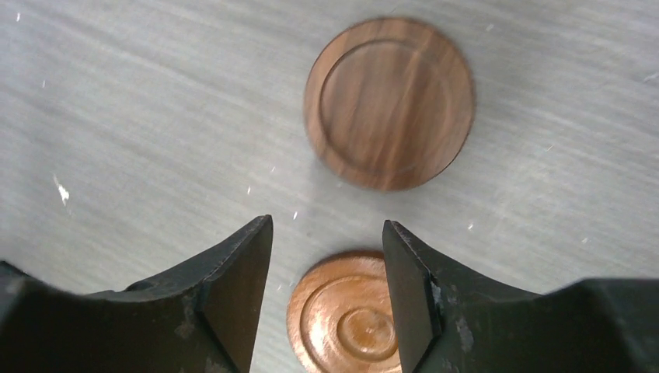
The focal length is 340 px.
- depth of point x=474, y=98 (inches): 6
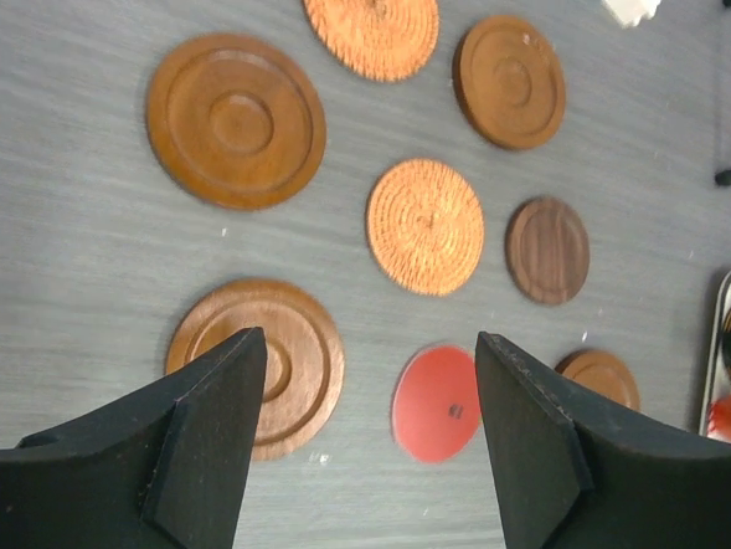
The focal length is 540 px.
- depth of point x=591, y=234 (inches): 18
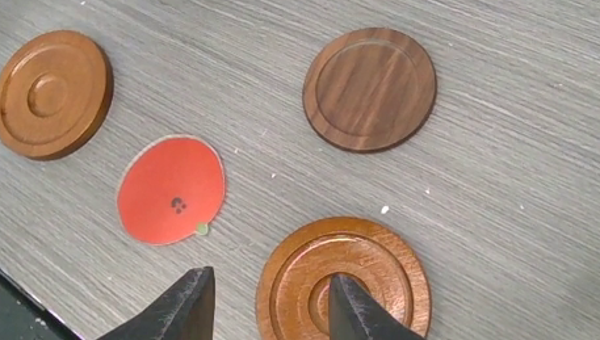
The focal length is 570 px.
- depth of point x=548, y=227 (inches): 13
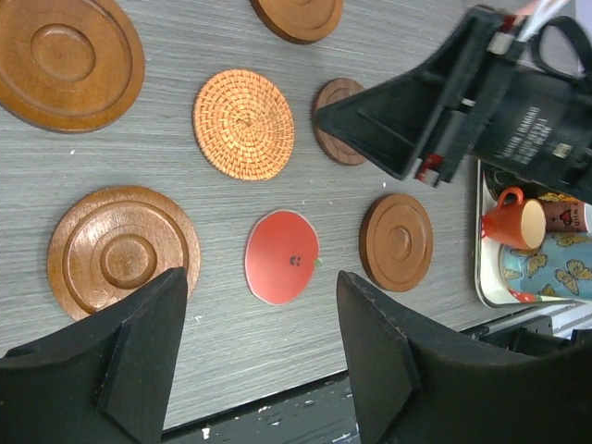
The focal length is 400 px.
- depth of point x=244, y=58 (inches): 14
